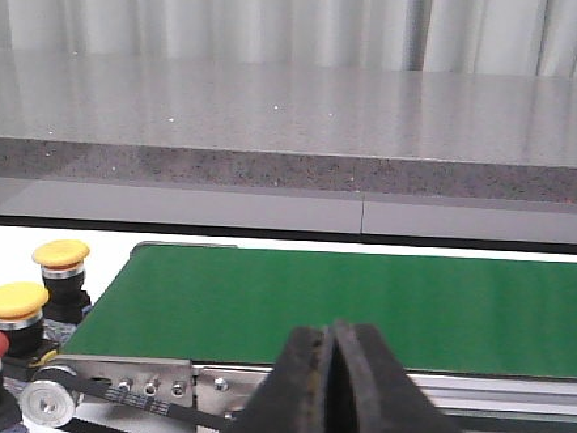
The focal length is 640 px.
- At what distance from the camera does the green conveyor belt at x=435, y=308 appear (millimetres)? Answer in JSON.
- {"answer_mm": 404}
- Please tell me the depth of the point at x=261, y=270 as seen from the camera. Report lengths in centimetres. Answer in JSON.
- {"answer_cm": 45}
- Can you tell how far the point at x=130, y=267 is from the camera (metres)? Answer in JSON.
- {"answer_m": 0.46}
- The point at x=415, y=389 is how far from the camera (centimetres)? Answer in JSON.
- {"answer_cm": 9}
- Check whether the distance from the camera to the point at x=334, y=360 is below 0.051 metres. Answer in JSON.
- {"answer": false}
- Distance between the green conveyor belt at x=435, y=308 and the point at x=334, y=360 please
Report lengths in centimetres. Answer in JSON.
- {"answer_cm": 30}
